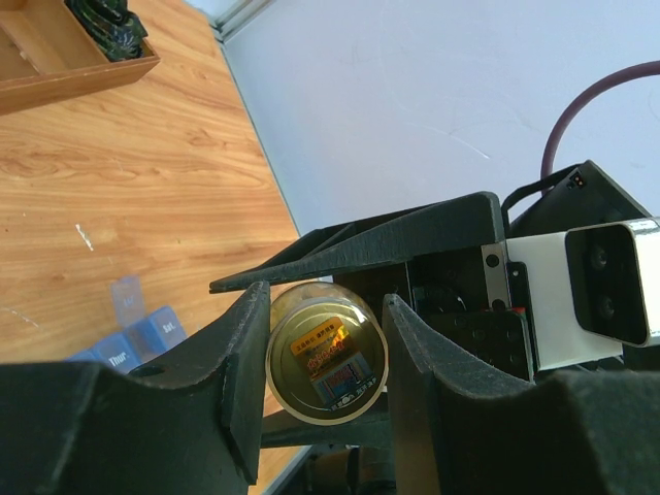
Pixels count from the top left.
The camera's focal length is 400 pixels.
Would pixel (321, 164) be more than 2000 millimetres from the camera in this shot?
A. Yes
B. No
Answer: B
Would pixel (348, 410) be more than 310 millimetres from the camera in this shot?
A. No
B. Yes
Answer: A
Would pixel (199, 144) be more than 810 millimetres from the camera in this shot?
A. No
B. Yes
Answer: A
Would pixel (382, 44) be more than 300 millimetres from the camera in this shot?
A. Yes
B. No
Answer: A
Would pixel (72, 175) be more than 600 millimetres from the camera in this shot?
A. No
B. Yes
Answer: A
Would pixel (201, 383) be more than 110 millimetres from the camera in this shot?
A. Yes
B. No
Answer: B
